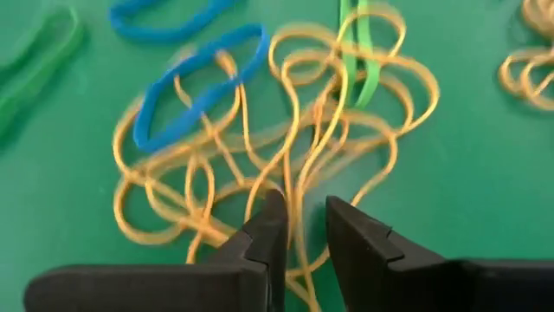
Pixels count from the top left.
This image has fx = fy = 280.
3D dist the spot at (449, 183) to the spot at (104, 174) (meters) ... 0.147
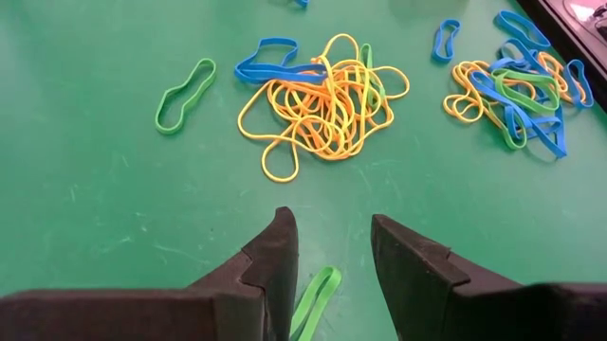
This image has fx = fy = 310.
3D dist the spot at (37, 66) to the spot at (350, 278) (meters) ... 0.279
